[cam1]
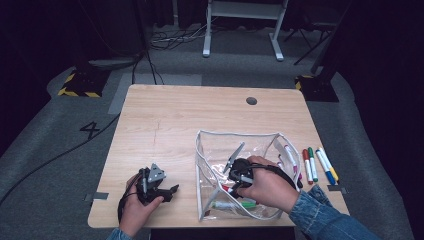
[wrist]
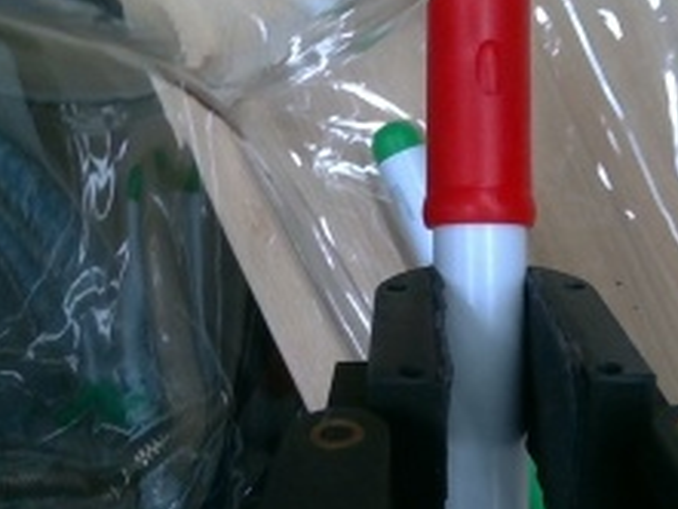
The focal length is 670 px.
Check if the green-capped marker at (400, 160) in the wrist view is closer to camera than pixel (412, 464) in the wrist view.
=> no
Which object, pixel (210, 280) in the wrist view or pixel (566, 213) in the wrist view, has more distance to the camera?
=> pixel (210, 280) in the wrist view
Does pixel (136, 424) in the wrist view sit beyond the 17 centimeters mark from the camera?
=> yes
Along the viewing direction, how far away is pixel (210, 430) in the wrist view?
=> 22.9 centimeters
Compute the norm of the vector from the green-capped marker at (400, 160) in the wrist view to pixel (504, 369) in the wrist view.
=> 10.5 centimeters
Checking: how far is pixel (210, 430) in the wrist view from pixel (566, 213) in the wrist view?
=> 13.6 centimeters
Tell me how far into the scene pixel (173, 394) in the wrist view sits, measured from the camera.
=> 23.1 centimeters
